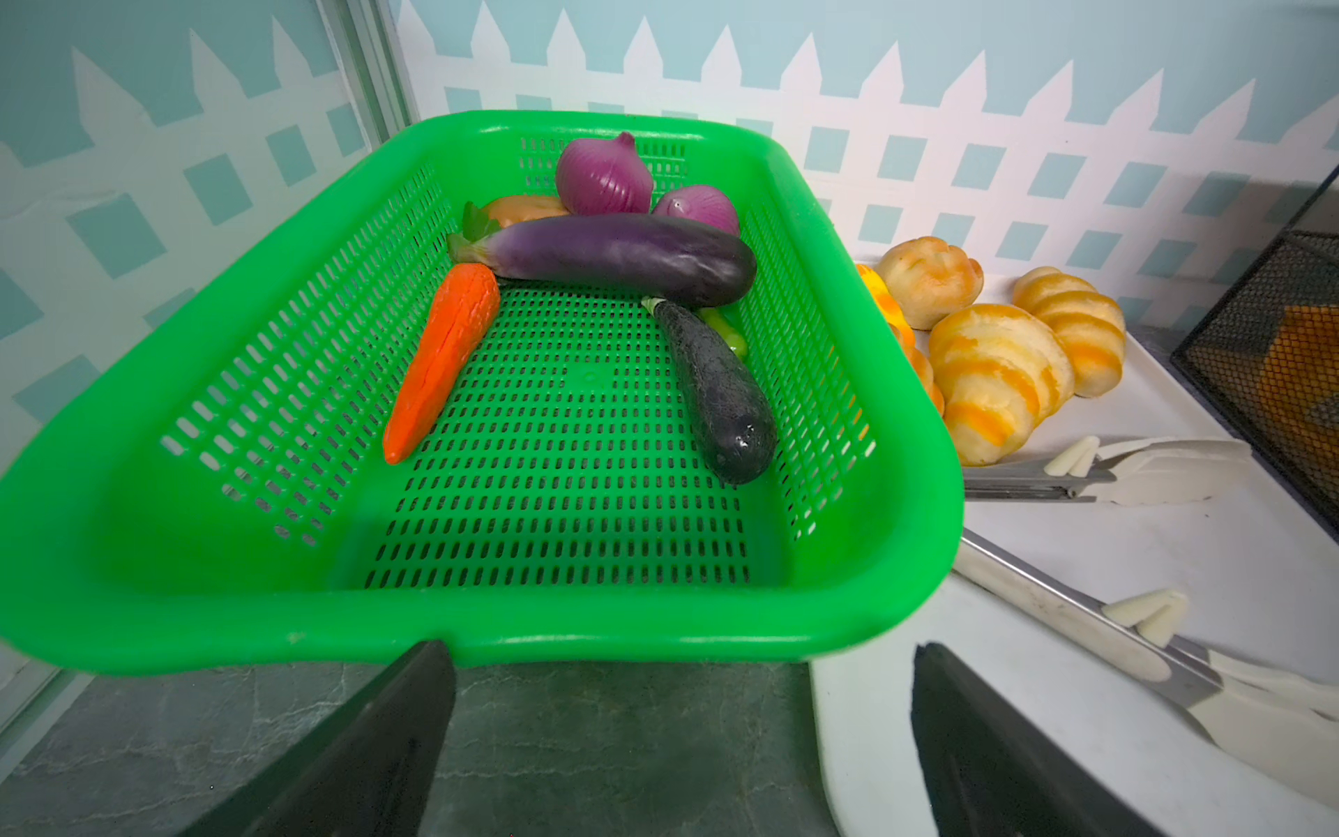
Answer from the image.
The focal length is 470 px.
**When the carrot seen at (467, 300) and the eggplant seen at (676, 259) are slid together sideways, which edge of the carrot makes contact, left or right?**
right

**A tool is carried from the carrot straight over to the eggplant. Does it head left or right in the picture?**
right

